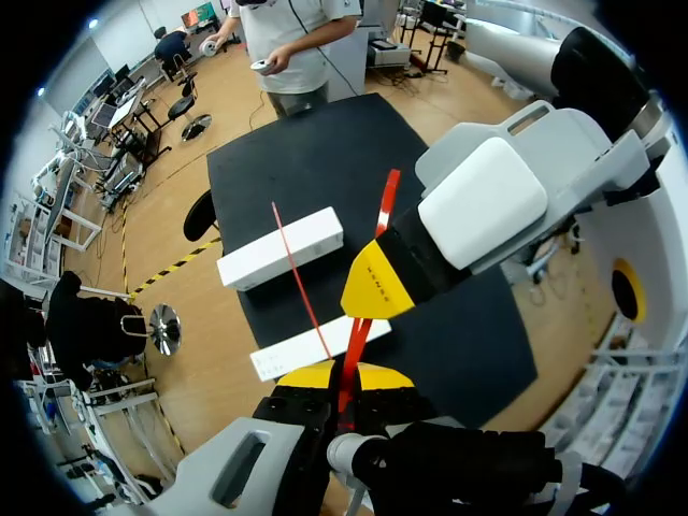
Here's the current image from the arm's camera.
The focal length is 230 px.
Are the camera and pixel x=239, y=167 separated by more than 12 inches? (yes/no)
Yes.

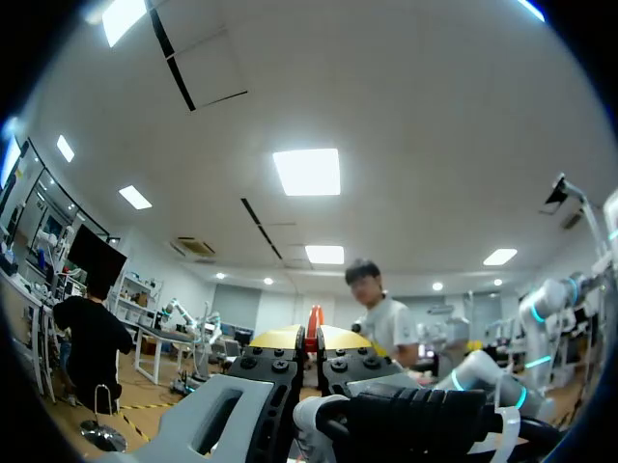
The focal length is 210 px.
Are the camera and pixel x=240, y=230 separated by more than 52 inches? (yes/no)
Yes.

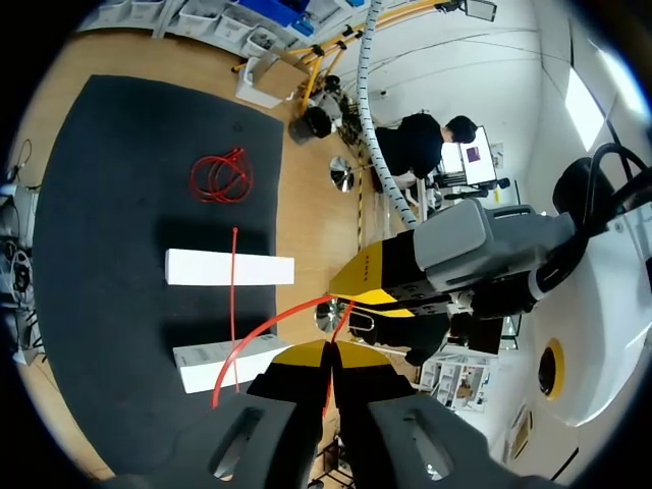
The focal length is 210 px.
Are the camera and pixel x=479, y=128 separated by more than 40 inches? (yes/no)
Yes.

